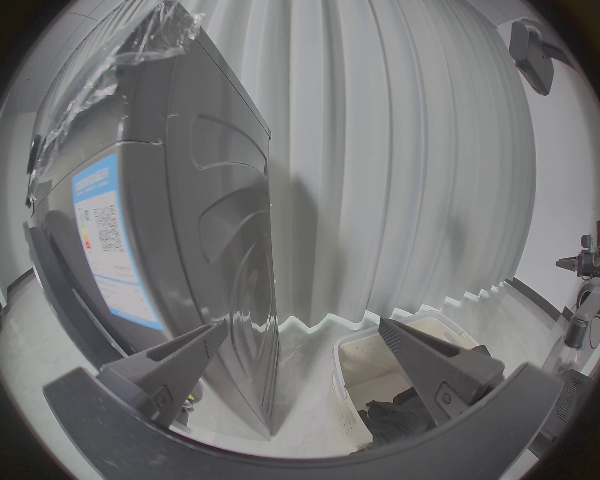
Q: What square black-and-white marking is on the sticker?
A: A QR code.
Q: The machine at [187, 237] to the basket at [362, 368], how far? Roughly is fine.
A: Approximately 24 inches
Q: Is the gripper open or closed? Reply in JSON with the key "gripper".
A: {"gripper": "open"}
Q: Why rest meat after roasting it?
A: Resting lets the juices settle, so less is lost when the meat is cut.
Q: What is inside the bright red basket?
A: The basket is cream, with dark cloth inside.
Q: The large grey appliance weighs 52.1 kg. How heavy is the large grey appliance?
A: The large grey appliance weighs 52.1 kg.
